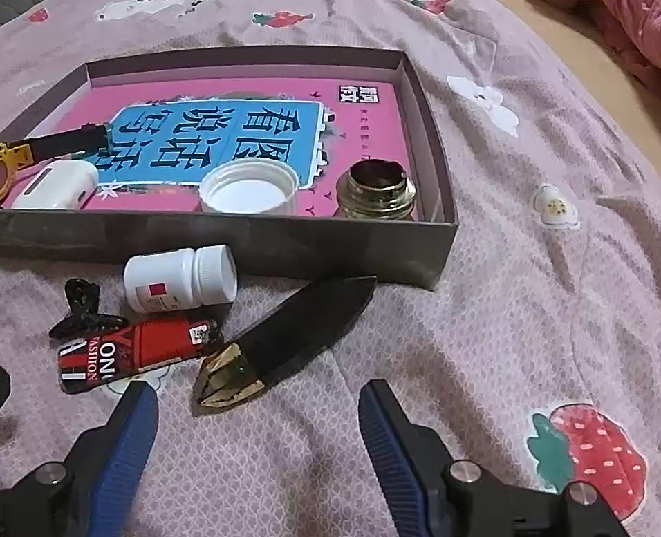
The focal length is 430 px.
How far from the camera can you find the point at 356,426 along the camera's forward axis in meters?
0.16

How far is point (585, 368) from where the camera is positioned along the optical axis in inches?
6.88

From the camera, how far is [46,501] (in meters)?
0.06

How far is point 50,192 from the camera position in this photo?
199 millimetres

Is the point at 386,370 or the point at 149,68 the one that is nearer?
the point at 386,370

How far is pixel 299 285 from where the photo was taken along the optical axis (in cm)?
19.6

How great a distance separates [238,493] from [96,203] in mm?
185

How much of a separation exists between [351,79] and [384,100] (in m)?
0.05

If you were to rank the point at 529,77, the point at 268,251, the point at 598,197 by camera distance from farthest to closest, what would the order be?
1. the point at 529,77
2. the point at 598,197
3. the point at 268,251

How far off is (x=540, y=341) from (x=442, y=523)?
138 mm

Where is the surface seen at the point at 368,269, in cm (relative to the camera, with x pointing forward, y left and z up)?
(19.1, -1.7, 0.0)

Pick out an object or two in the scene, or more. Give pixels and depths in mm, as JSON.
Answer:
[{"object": "black case", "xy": [286, 337], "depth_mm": 165}, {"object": "white bottle", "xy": [178, 278], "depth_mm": 168}, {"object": "strawberry-print bedspread", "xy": [507, 321], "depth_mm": 187}, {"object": "red tube", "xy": [142, 347], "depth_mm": 171}, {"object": "brass jar", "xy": [375, 192], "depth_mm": 179}, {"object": "shallow grey box", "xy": [323, 243], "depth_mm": 180}]

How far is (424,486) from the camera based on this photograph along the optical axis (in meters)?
0.07

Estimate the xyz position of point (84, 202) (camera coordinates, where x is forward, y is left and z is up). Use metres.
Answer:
(0.224, 0.147, 0.041)

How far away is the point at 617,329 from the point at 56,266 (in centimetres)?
31.0

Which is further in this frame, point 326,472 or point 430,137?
point 430,137

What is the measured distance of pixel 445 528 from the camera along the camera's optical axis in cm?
6.7

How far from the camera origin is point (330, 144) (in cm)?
26.8
